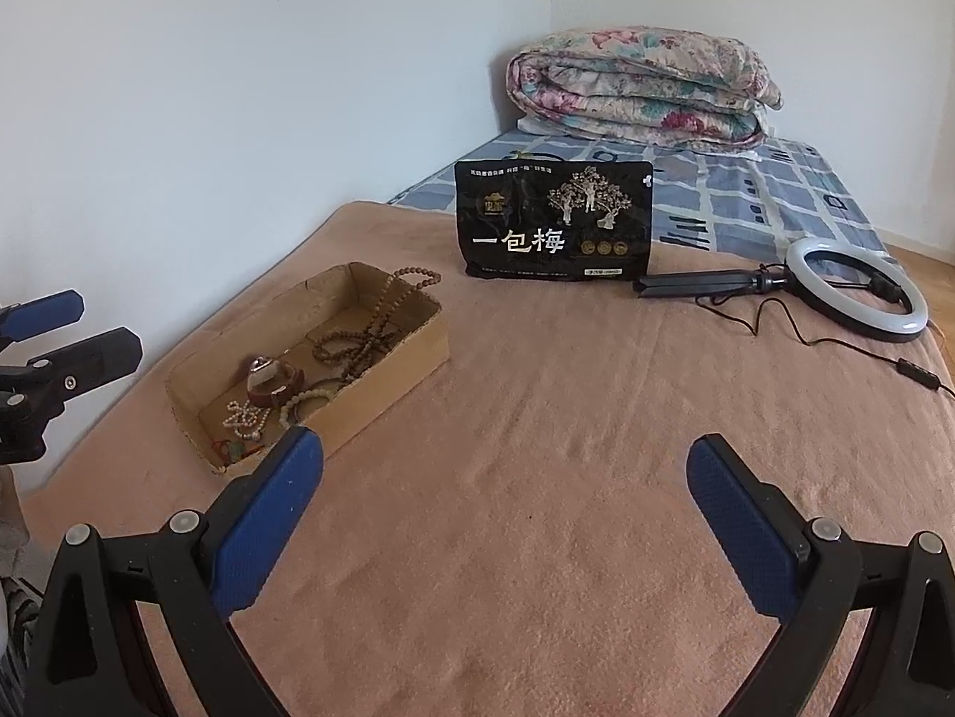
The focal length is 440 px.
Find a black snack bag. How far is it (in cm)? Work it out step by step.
Pixel: (531, 219)
Edges: (457, 218), (650, 221)
Apparent span = √((650 - 457)² + (221 - 218)²) = 193 px
Real span ≈ 23.2 cm
Depth = focal length × real span / apparent span = 440 × 23.2 / 193 = 52.9 cm
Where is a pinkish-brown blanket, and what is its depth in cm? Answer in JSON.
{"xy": [503, 558], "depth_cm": 26.8}
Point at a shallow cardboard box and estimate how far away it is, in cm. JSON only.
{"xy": [336, 300], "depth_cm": 49.4}
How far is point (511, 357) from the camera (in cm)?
43.9
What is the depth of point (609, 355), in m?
0.431
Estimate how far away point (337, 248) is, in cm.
65.4
